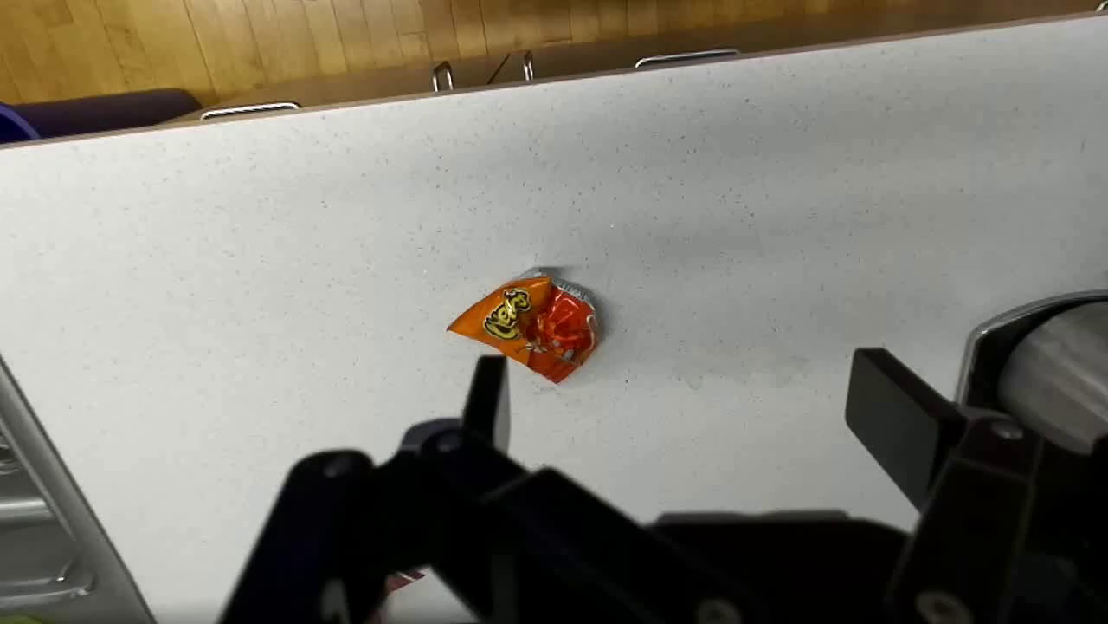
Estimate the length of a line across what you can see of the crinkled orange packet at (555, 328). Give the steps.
Real size ≈ 10.6 cm
Edges: (487, 295), (594, 348)
Apparent size = √((594 - 487)² + (348 - 295)²) = 119 px
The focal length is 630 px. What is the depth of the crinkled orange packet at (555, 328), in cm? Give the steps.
Depth = focal length × real size / apparent size = 630 × 10.6 / 119 = 56.1 cm
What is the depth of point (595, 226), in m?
0.56
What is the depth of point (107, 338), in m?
0.61
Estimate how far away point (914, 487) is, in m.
0.13
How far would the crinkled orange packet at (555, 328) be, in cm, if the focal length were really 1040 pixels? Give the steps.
Depth = focal length × real size / apparent size = 1040 × 10.6 / 119 = 92.6 cm
